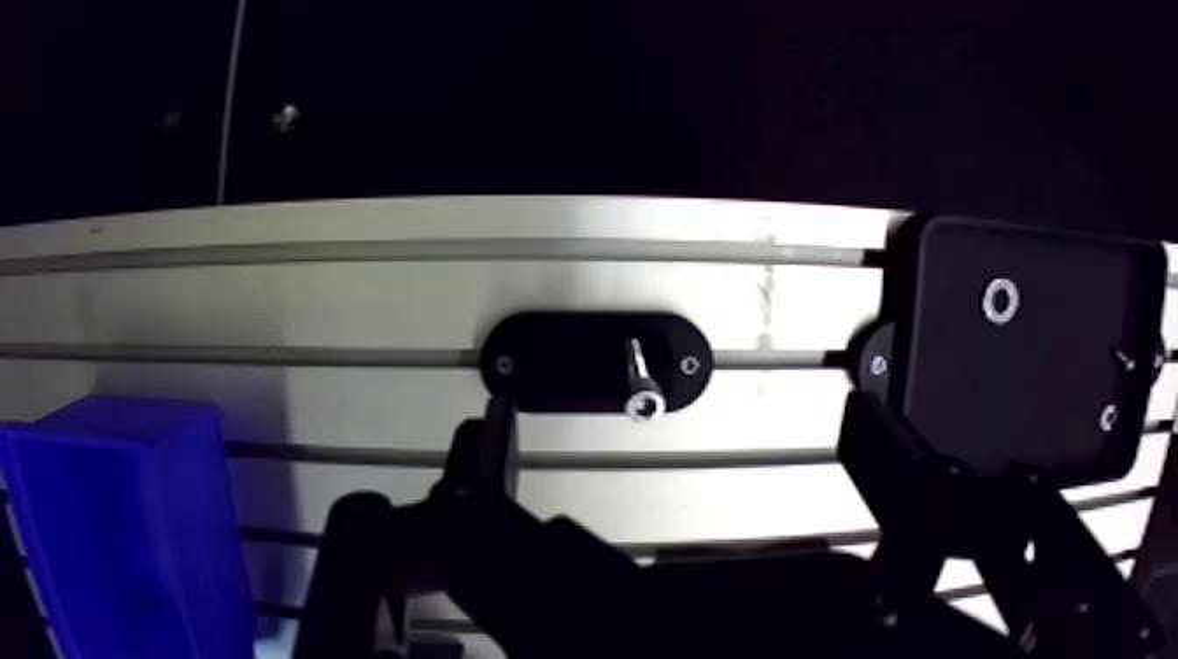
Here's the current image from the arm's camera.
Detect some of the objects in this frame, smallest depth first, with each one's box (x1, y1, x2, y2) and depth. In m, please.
1. silver metal bolt: [624, 338, 666, 422]; 0.260 m
2. silver metal bolt: [270, 103, 302, 133]; 0.286 m
3. black oval mount: [479, 312, 713, 414]; 0.299 m
4. silver metal bolt: [982, 279, 1020, 326]; 0.299 m
5. black plastic tray: [884, 217, 1167, 487]; 0.305 m
6. blue plastic bin: [0, 396, 254, 659]; 0.318 m

